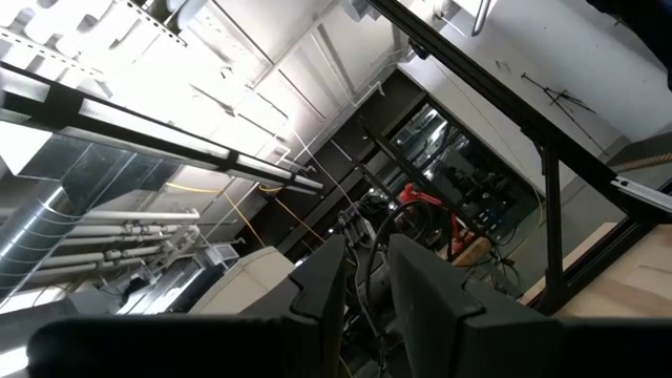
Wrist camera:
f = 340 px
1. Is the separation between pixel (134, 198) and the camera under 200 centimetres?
Nope.
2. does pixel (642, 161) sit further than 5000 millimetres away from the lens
Nope.
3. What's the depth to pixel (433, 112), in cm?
490.3 centimetres.
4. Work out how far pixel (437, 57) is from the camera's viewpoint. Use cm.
74.1 centimetres.
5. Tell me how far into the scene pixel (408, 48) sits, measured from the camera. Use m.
4.891 metres.
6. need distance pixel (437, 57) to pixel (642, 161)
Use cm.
394.0 centimetres.
